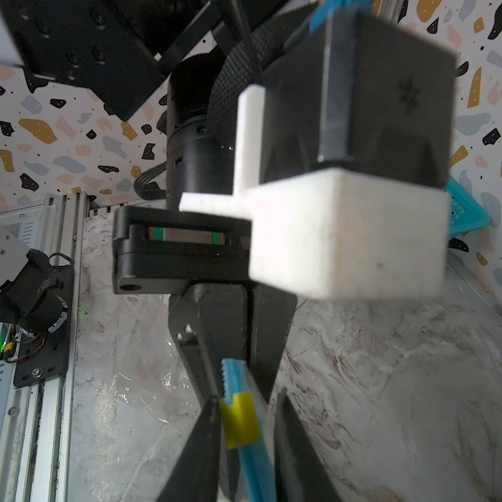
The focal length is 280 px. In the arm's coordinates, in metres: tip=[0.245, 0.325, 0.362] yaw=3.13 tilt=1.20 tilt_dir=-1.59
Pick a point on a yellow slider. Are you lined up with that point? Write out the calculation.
Yellow slider: pixel (239, 418)
Going straight down, the gripper lands at: (241, 490)
Offset right in the image ≈ -0.003 m
Offset up in the image ≈ -0.004 m
Image right, in the arm's axes = (cos(yaw), sin(yaw)) = (cos(3.13), sin(3.13)) = (-1.000, 0.012)
Image up, in the arm's axes = (-sin(yaw), cos(yaw)) = (-0.012, -1.000)
Move = offset right * image right + offset up * image up = -0.003 * (-1.000, 0.012) + (-0.004) * (-0.012, -1.000) = (0.003, 0.004) m
Target = tip + move = (0.245, 0.325) + (0.003, 0.004) = (0.248, 0.329) m
Distance to move = sqrt(0.003^2 + 0.004^2) = 0.005 m
Lined up (within 0.02 m)? 0.005 < 0.02, so yes
